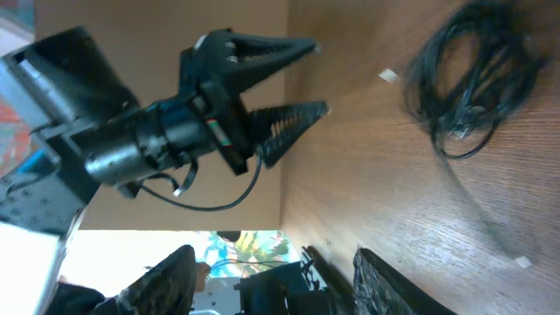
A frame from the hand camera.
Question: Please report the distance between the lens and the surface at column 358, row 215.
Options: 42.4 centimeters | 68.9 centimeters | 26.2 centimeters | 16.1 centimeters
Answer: 42.4 centimeters

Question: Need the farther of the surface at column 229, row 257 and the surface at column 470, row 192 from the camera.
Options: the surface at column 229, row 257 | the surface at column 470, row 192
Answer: the surface at column 229, row 257

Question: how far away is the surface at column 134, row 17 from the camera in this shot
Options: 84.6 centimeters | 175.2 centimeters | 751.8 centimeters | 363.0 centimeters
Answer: 84.6 centimeters

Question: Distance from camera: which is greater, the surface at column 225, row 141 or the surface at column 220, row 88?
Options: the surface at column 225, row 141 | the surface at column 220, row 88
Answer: the surface at column 225, row 141

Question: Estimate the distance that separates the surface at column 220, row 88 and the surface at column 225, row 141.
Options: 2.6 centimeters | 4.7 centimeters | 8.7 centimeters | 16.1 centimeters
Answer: 4.7 centimeters

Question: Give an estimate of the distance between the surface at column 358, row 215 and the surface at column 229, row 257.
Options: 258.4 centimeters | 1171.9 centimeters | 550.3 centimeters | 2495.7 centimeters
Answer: 258.4 centimeters

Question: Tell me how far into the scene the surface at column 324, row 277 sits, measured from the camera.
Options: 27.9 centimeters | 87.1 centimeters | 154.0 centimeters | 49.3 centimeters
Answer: 49.3 centimeters

